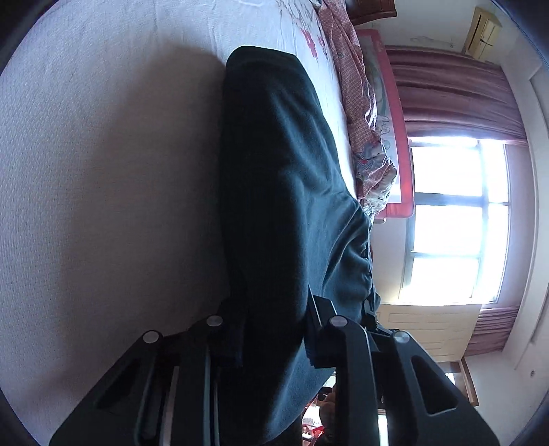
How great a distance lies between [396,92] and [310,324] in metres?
1.81

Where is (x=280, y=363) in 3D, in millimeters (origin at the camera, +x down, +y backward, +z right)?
(63, -86, 3)

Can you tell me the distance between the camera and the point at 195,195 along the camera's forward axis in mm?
109

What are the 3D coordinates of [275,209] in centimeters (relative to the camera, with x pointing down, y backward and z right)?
(-1.0, -9.7, 0.0)

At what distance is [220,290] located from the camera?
129mm

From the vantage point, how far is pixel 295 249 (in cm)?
9.6

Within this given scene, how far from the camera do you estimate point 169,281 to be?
0.09 meters

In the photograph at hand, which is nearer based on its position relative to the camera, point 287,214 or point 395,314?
point 287,214

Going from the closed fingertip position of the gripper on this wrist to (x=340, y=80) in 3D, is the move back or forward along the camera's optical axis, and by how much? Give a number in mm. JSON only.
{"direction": "forward", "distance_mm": 538}

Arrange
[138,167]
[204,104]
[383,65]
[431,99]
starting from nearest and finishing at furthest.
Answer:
[138,167]
[204,104]
[383,65]
[431,99]

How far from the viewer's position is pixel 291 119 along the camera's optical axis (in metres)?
0.12

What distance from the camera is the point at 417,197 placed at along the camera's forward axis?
1811 mm

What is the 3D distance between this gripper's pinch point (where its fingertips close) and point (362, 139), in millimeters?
815

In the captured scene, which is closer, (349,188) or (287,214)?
(287,214)

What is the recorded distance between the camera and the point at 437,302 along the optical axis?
169.3 cm

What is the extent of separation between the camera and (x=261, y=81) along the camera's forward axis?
0.10 meters

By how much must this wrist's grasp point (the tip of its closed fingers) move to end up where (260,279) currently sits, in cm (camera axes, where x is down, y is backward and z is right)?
(-1.2, 3.4, -0.6)

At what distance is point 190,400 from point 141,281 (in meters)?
0.06

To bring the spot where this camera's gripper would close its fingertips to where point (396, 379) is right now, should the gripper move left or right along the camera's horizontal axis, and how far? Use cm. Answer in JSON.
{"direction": "right", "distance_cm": 4.3}

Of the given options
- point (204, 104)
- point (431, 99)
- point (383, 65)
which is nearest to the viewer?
point (204, 104)

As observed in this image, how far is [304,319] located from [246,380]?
0.140 ft

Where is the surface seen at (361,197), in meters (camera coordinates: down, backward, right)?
(-0.148, -0.904, 0.396)

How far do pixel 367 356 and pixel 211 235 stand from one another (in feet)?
0.34

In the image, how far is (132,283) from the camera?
7.5 cm

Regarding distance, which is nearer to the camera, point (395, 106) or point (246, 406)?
point (246, 406)

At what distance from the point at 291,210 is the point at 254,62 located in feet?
0.34

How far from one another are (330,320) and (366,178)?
34.15 inches
